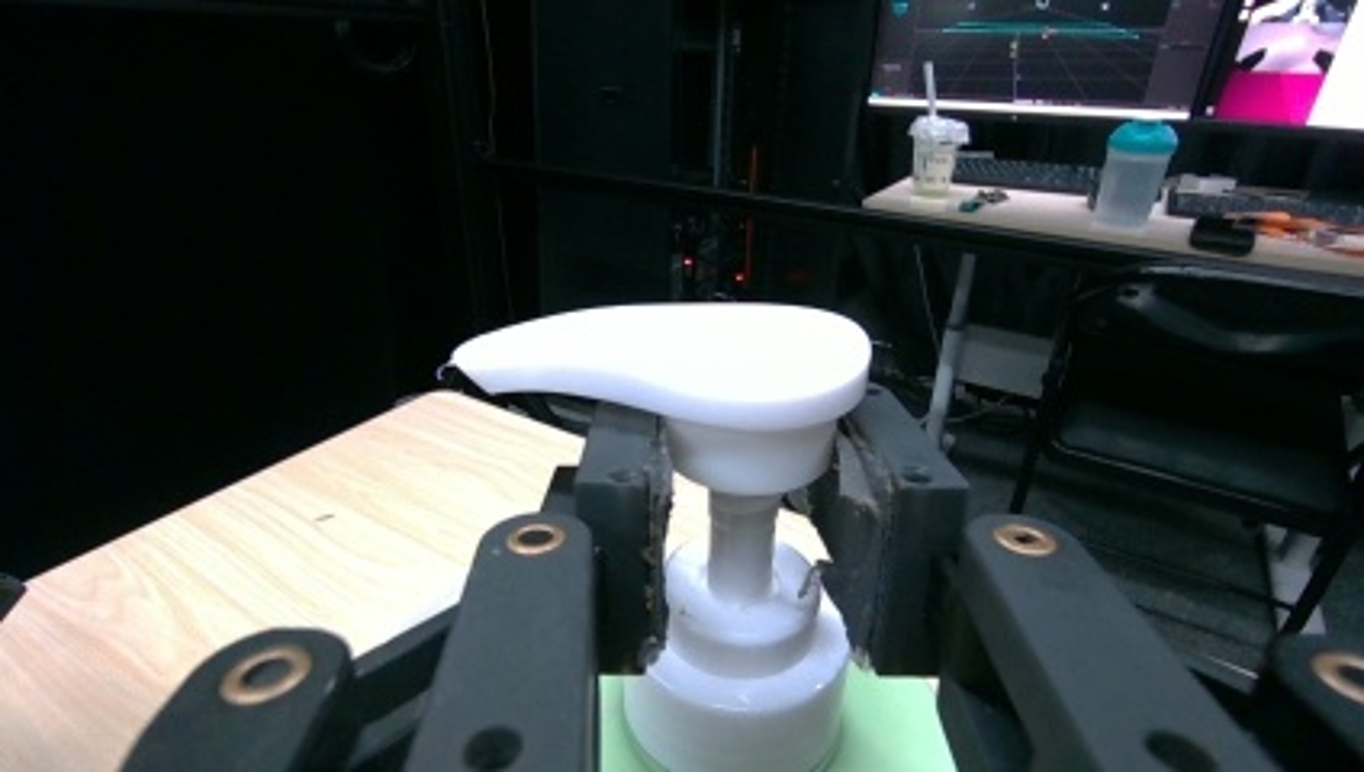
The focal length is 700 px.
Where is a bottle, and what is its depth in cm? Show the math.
Pixel: (1130, 175)
Opposite edges: (1124, 225), (1146, 124)
Apparent size = sqrt((1146 - 1124)^2 + (225 - 124)^2) = 103 px
Actual size ≈ 14.5 cm
Depth = focal length * actual size / apparent size = 700 * 14.5 / 103 = 98.5 cm
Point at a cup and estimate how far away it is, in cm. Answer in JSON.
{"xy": [937, 152], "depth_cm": 122.8}
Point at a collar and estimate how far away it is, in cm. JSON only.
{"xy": [735, 635], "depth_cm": 11.4}
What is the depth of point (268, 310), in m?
1.340
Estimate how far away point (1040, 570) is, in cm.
6.6
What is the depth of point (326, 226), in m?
1.394
